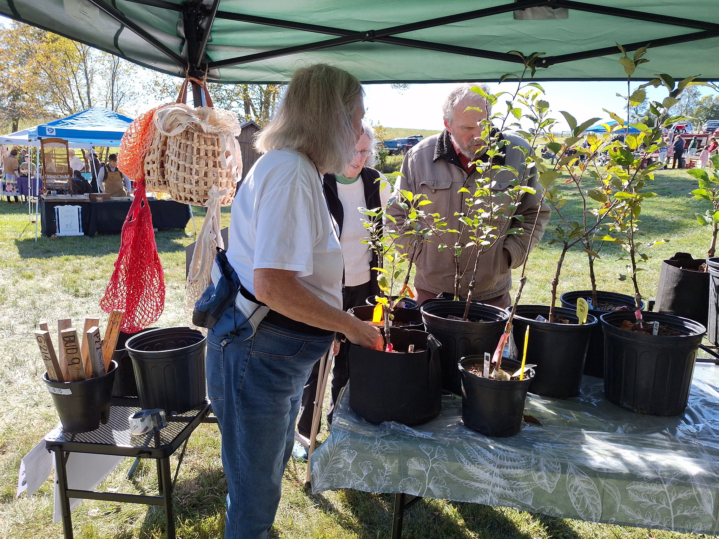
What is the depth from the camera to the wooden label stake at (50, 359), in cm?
168.4
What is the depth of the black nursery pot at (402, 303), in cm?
192.9
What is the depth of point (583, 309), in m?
1.442
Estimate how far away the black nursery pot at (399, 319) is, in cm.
175.3
